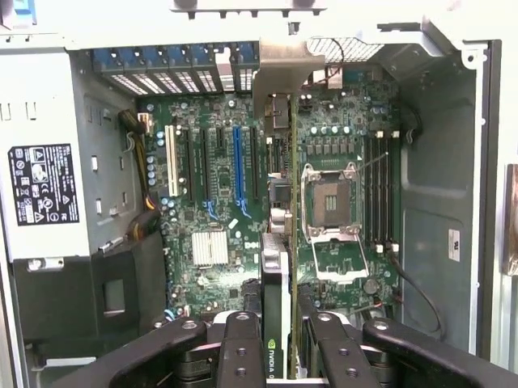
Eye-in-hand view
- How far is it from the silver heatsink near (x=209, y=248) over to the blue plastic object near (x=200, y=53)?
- roughly 0.230 m
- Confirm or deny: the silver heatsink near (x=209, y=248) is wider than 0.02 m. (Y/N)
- Y
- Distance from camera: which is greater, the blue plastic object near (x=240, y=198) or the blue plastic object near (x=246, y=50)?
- the blue plastic object near (x=240, y=198)
